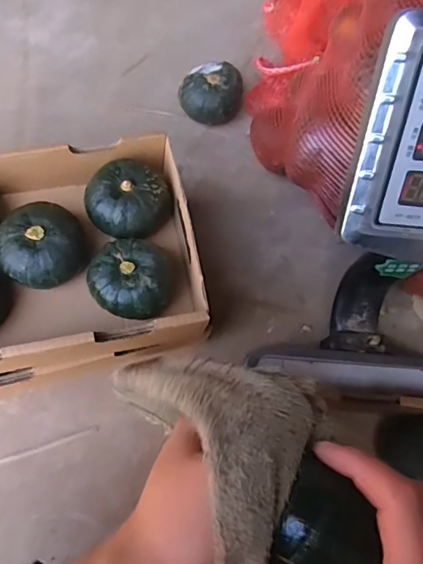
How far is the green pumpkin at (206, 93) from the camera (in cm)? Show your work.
Endpoints: (177, 93), (243, 93)
Physical size ≈ 9.9 cm
Size in pixels = 243 − 177 = 66 px
Focal length ≈ 470 px
Distance from the camera = focal length × physical size ÷ size in pixels = 470 × 9.9 ÷ 66 = 70.5 cm
